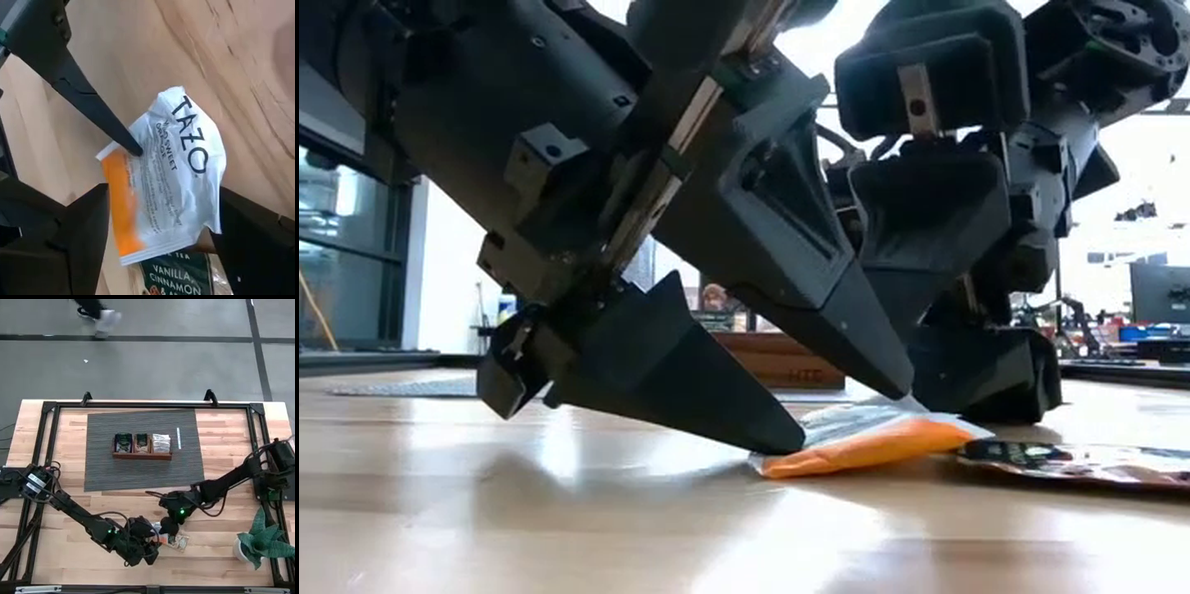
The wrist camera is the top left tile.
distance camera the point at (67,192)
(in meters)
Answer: 0.165
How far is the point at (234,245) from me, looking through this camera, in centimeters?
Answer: 8.2
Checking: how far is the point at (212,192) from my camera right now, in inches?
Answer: 3.7
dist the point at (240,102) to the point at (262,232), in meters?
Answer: 0.039
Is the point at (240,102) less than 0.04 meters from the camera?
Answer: No.
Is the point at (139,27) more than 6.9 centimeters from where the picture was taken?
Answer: Yes.
